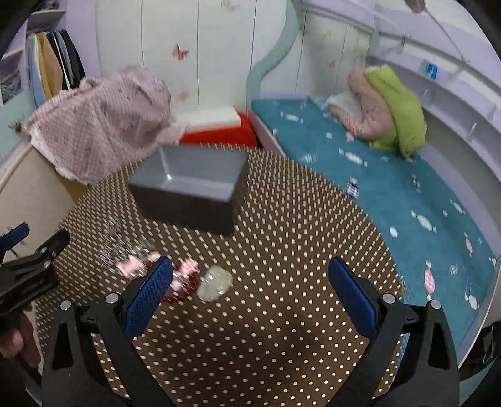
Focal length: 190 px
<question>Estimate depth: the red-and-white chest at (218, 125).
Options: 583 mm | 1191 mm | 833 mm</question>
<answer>1191 mm</answer>
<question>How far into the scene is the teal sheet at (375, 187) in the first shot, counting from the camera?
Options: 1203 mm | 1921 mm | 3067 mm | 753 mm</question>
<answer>753 mm</answer>
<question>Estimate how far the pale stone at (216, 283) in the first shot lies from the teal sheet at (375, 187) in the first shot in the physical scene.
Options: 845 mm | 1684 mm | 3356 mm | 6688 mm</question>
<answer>845 mm</answer>
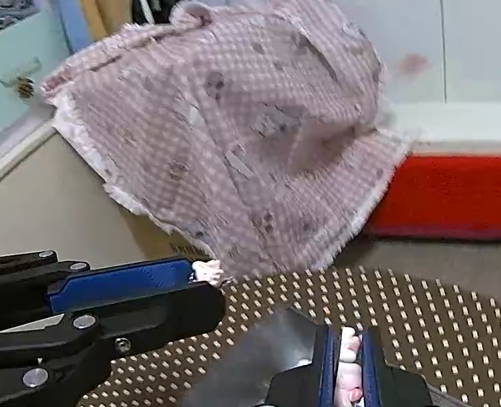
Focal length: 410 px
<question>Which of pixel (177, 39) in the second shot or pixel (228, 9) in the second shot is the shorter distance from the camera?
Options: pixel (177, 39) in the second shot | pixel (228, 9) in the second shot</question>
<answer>pixel (177, 39) in the second shot</answer>
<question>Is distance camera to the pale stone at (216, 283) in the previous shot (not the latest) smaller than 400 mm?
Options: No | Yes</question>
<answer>Yes</answer>
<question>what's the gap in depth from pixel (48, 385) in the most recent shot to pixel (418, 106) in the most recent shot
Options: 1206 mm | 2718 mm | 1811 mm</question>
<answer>1206 mm</answer>
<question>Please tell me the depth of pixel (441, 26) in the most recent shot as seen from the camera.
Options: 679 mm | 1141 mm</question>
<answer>1141 mm</answer>
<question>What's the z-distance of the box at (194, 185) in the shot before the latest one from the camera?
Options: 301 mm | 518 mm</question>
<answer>301 mm</answer>
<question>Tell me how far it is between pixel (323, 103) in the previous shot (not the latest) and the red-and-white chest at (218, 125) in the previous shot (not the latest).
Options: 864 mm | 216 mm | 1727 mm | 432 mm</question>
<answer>864 mm</answer>
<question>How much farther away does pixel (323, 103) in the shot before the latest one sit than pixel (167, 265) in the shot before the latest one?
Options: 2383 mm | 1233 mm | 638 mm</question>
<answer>1233 mm</answer>
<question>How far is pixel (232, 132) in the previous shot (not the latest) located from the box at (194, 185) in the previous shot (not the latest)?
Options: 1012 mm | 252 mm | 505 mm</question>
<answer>1012 mm</answer>
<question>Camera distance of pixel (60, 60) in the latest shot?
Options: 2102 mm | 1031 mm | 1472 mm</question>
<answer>1031 mm</answer>
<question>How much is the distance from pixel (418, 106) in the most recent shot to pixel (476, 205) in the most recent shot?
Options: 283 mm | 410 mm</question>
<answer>410 mm</answer>
